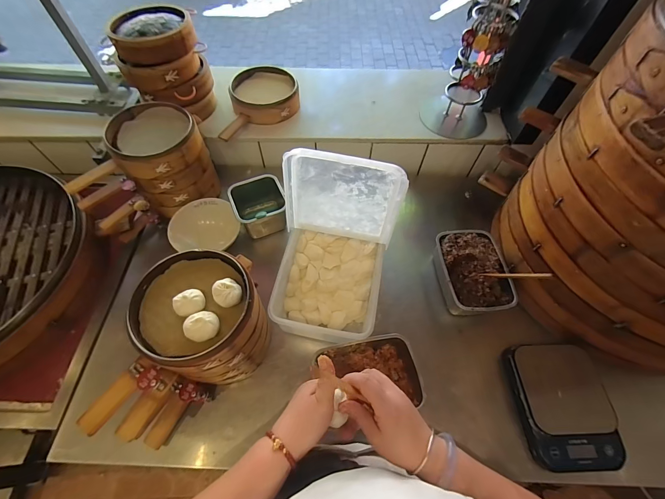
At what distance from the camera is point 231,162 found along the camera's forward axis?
87.0cm

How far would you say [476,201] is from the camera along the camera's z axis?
3.082 feet

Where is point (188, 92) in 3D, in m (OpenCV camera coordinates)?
(-0.350, -0.382, 0.736)

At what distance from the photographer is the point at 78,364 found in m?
0.591

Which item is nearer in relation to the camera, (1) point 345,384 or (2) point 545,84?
(1) point 345,384

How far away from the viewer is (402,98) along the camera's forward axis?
878 millimetres

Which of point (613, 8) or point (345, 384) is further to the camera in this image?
point (613, 8)

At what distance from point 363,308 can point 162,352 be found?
1.204ft

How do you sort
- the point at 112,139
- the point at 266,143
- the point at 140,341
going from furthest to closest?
the point at 266,143 → the point at 112,139 → the point at 140,341

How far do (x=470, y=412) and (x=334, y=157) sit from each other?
520mm

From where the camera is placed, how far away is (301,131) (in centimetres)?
82.3

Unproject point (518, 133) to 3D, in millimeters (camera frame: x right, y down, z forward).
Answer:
(486, -303, 794)

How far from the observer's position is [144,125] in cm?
66.4

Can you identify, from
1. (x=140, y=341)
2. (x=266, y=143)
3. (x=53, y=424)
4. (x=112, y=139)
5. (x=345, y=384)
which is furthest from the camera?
(x=266, y=143)

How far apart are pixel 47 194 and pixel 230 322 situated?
2.113ft

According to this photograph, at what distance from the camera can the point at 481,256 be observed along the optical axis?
652 millimetres

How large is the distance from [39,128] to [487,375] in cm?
139.9

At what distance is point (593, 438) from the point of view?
526mm

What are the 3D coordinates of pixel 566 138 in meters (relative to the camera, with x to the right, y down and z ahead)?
(0.409, -0.194, 0.529)

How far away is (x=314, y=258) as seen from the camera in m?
0.668

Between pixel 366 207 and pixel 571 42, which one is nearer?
pixel 366 207

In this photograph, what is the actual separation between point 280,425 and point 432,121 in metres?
0.853

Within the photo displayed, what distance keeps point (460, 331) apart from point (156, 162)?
718 mm
